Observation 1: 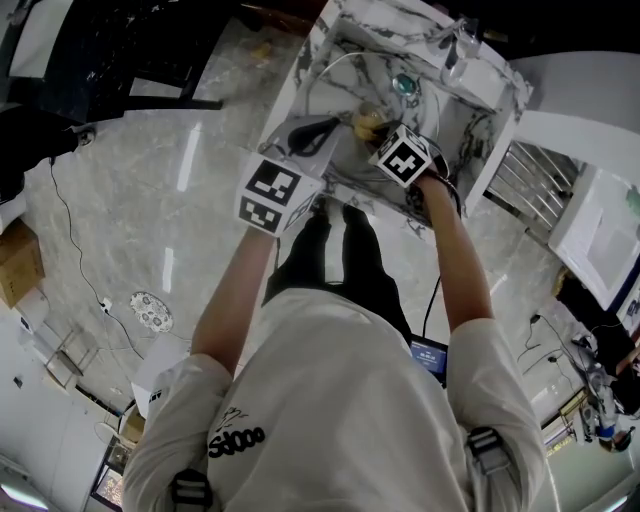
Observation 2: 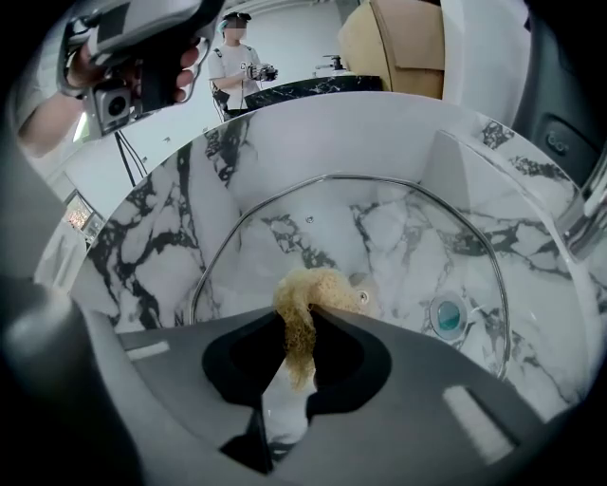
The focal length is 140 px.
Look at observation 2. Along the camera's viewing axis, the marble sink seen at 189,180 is 128 millimetres out.
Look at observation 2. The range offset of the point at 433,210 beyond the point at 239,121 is 50 millimetres.
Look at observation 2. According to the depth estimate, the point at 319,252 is 197 millimetres from the camera.
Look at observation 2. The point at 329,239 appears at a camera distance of 207 millimetres.
